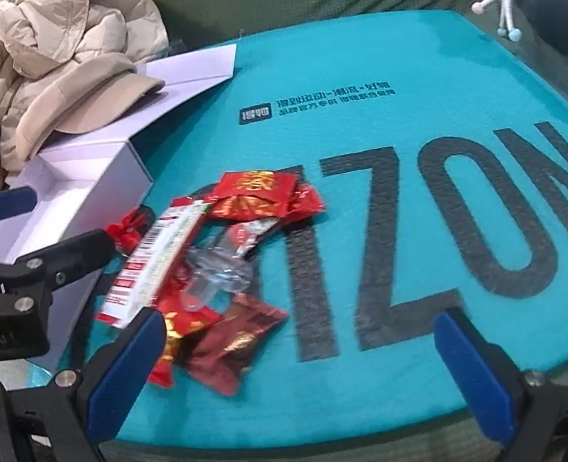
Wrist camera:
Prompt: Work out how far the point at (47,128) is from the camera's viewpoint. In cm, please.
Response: roughly 31.7 cm

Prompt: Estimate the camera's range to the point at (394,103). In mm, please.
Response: roughly 322 mm

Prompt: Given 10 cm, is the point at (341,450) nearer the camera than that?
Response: no

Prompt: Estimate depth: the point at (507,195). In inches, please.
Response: roughly 8.7 in

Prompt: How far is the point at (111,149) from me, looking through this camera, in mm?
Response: roughly 295 mm

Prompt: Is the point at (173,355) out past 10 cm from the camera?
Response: yes

